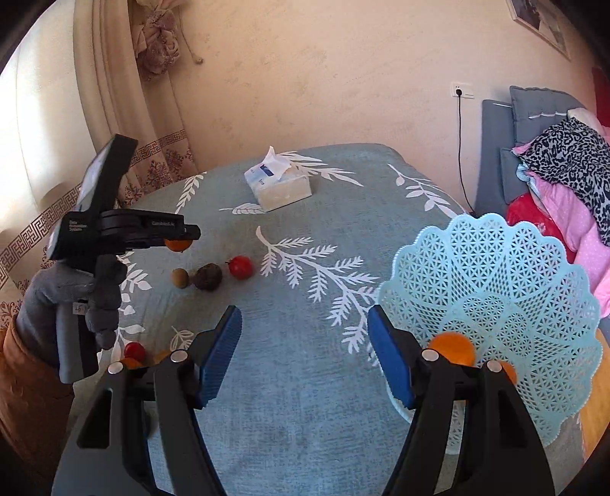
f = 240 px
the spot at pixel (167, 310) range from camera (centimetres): 26.1
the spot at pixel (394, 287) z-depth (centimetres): 17.9
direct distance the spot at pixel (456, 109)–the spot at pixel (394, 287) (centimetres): 139.7
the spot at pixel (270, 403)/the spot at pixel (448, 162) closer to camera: spot at pixel (270, 403)
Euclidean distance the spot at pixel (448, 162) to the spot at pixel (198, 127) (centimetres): 144.2
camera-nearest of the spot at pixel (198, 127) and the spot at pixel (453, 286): spot at pixel (453, 286)
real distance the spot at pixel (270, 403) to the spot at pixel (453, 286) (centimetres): 19.9
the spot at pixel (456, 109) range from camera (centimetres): 94.9
